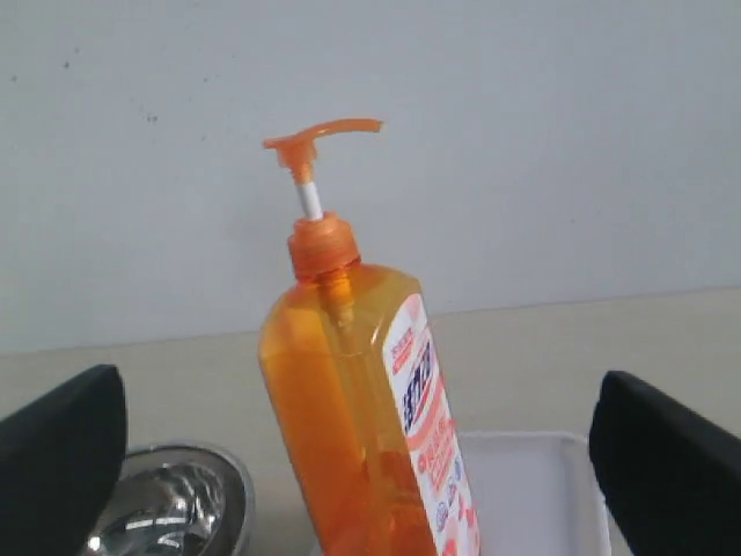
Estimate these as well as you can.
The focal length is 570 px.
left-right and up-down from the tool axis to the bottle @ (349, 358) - left 0.7 centimeters and down 7.2 centimeters
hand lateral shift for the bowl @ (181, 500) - left 13.7 centimeters
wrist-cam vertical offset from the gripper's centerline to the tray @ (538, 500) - down 22.9 centimeters
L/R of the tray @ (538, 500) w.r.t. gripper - right
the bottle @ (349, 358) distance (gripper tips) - 15.6 centimeters
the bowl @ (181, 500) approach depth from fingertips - 23.9 centimeters
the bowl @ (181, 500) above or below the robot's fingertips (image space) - below
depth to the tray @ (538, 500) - 39.9 centimeters
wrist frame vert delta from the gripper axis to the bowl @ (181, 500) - down 25.3 centimeters
